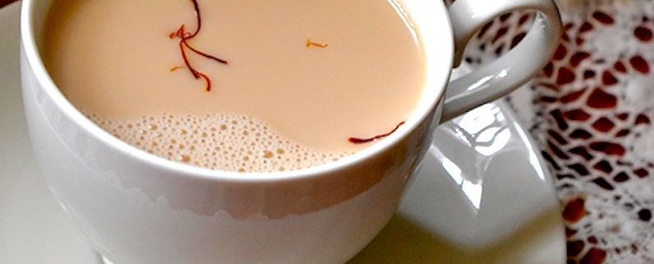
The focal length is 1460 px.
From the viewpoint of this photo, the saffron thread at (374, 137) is 29cm away.
